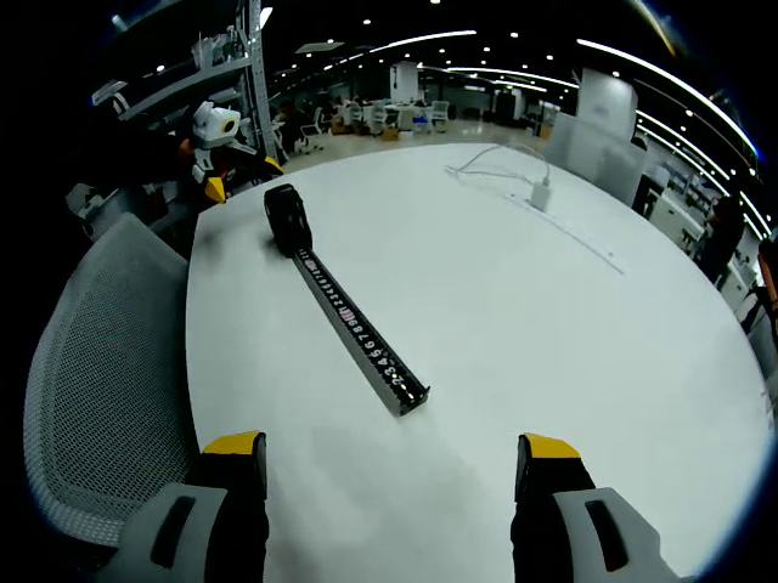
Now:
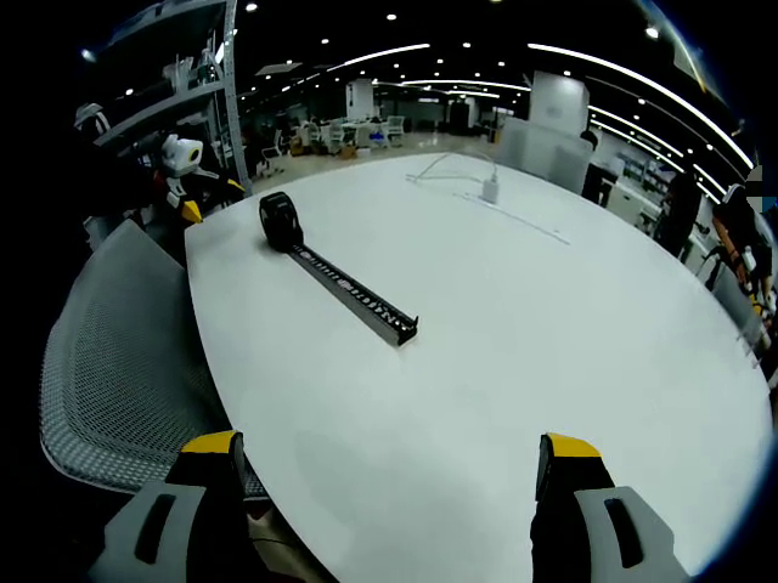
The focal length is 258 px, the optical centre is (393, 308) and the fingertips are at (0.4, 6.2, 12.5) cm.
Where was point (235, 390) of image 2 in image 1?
[212, 429]
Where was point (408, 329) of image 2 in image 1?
[415, 398]
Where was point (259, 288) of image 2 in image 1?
[256, 299]
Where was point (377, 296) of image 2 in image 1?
[384, 342]
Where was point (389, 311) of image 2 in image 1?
[396, 366]
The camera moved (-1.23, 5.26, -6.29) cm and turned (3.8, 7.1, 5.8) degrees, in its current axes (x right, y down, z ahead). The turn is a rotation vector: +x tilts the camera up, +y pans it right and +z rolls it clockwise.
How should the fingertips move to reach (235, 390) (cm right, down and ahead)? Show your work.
Same point in image 1: (212, 429)
Lens distortion: too large to triangulate
Depth by eye ≈ 18.6 cm
Right of the camera ≈ -13.8 cm
Down from the camera ≈ 7.1 cm
Offset = (right, down, depth) − fingertips = (-13.8, 7.1, 18.6) − (0.4, 6.2, 12.5) = (-14.2, 0.9, 6.1) cm
Is that point where the fingertips would close? no
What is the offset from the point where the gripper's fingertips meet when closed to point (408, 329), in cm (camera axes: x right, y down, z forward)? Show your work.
Same point in image 1: (415, 398)
Lens distortion: small
Corrected for the turn = (415, 398) rotated by (-3.8, -7.1, -5.8) degrees = (393, 416)
Shift in y = 416 − 329 = 87 px
Pixels from centre = 416 − 308 = 108 px
Depth = (focal length × move down − pixels from centre × move ahead) / shift = (258 × 5.26 − 108 × (-6.29)) / 87 = (1357.08 − (-679.32)) / 87 = 2036.4 / 87 = 23.4 cm
Right of the camera = (x − centre x) × depth / focal length = (408 − 393) × 23.4 / 258 = 1.4 cm
Down from the camera = (y − centre y) × depth / focal length = (329 − 308) × 23.4 / 258 = 1.9 cm
Offset = (right, down, depth) − fingertips = (1.4, 1.9, 23.4) − (0.4, 6.2, 12.5) = (1.0, -4.3, 10.9) cm
Is that point where the fingertips would close? no
